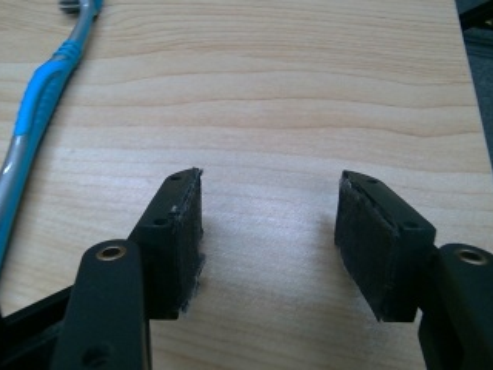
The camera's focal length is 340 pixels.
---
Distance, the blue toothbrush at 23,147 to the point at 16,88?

approximately 4.3 centimetres

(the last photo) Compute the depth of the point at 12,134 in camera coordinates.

approximately 11.6 centimetres

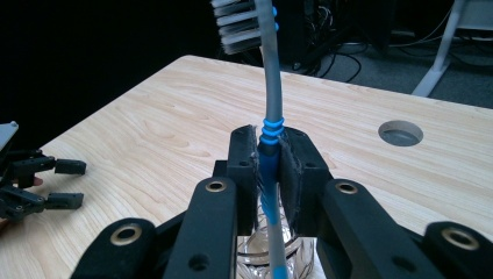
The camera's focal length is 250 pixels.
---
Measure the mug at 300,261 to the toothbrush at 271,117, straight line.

approximately 12.8 centimetres

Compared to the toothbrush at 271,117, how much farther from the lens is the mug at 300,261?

approximately 8.3 centimetres

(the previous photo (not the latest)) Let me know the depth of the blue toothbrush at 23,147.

approximately 11.5 centimetres

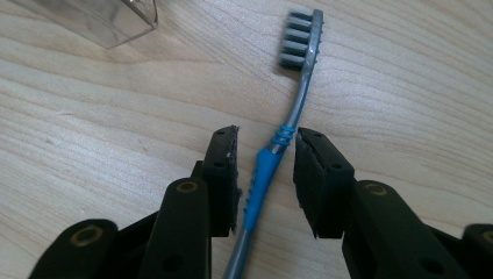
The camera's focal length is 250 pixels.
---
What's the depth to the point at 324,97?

approximately 12.6 centimetres

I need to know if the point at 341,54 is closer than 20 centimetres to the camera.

yes

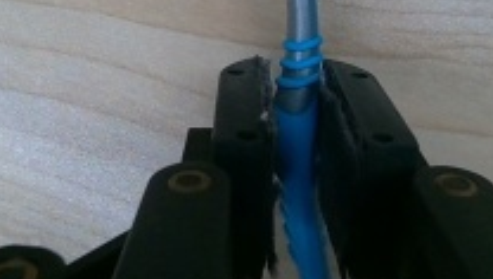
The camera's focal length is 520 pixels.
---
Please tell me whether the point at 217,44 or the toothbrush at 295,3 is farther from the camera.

the point at 217,44

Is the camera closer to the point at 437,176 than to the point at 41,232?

yes

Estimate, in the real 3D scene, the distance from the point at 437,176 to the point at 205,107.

approximately 6.0 centimetres

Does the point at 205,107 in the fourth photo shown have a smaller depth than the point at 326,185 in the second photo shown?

no

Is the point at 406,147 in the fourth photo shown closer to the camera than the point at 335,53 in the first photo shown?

yes

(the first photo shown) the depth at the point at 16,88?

approximately 14.0 centimetres

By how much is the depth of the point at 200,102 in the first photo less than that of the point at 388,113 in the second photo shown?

21.2 centimetres

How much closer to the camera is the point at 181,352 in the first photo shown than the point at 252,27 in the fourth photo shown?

2.3 centimetres

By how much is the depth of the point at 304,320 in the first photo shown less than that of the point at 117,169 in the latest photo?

2.5 centimetres

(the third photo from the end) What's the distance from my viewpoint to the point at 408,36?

approximately 170.4 centimetres

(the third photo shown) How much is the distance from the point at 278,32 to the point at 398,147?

approximately 8.4 centimetres

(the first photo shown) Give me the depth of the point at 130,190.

approximately 11.7 centimetres

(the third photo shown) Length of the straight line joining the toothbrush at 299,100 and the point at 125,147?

approximately 8.7 centimetres

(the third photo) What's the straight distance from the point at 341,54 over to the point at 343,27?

approximately 1.3 centimetres

